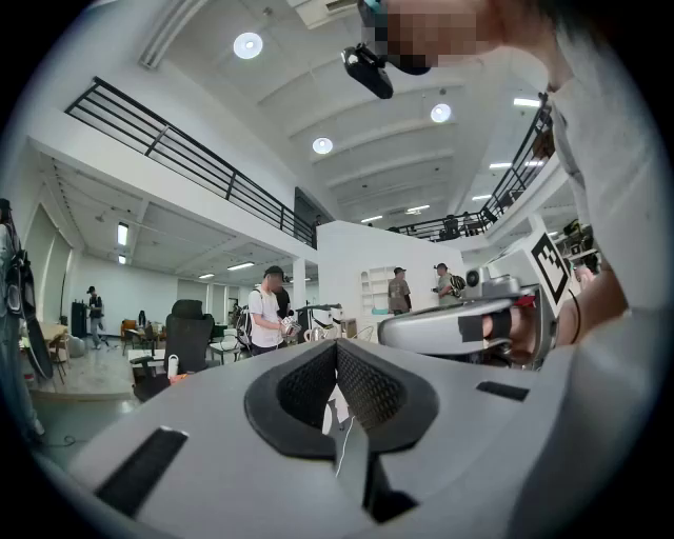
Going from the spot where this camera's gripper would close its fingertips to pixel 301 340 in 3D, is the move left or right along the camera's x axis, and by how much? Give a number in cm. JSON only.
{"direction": "left", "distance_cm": 65.3}

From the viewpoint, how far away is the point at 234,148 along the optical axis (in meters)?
2.518

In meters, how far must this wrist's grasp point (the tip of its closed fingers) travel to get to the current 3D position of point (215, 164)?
3.514

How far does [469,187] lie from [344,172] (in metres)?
4.973

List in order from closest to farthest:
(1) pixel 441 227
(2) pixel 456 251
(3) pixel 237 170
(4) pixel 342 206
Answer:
(3) pixel 237 170
(2) pixel 456 251
(1) pixel 441 227
(4) pixel 342 206

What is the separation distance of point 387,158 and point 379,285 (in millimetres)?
4445

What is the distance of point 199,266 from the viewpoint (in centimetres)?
412.3

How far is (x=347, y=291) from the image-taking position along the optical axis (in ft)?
13.156

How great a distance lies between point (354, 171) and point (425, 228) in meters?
3.587

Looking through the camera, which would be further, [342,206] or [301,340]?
[342,206]

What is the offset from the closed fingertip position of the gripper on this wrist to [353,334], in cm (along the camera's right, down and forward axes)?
(41.6, 151.0, 337.4)

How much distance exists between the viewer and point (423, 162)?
4819 mm

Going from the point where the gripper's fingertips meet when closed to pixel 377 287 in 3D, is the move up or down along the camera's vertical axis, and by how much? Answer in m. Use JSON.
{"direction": "down", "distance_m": 0.464}

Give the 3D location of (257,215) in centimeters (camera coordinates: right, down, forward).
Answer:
(-166.5, -110.6, 314.4)

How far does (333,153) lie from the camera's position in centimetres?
457.7

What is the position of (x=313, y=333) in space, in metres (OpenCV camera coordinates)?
(-0.202, 0.626, 1.417)

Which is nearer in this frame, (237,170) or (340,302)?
(237,170)

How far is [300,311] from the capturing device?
9.984 ft

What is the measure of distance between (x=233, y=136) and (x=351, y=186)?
454.4 centimetres

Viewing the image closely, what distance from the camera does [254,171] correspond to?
3.057 meters

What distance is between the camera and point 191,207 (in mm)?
1687

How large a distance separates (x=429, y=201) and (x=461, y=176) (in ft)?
6.869

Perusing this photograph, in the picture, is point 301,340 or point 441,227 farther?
point 441,227

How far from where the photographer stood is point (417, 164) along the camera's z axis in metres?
4.930

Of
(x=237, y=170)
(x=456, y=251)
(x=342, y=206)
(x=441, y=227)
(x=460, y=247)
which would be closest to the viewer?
(x=237, y=170)

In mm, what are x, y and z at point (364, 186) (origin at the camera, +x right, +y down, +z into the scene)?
(1221, -3254, 6025)

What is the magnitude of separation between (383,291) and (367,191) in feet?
14.923
